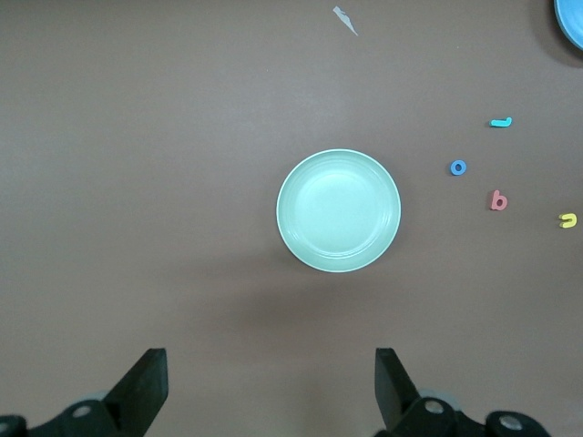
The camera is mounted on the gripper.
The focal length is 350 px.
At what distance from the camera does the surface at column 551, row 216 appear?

595 millimeters

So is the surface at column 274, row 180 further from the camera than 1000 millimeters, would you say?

nope

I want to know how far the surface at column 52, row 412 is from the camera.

628 millimeters

